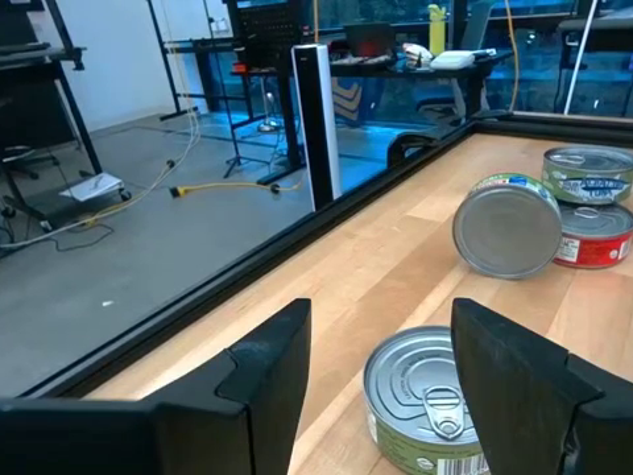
### To move the green-labelled tin located at (x=587, y=170) toward the middle of the image, do I slide it left or right? Answer in JSON.
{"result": "left"}

### Suppose the lid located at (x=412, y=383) moved straight down the image without any sideways drift. Would it end up in the right half of the frame? Answer in JSON.
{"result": "yes"}

### If I poke the red-labelled tin located at (x=599, y=226) on its left side, will it slide toward the centre of the photo? Answer in JSON.
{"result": "no"}

### If the two vertical halves of the frame changed places, would the red-labelled tin located at (x=599, y=226) be found to the left of the centre line? Answer in JSON.
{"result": "yes"}

### Where, left or right, would the lid be in a left-right mirrored copy of the picture? Answer in JSON.
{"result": "left"}

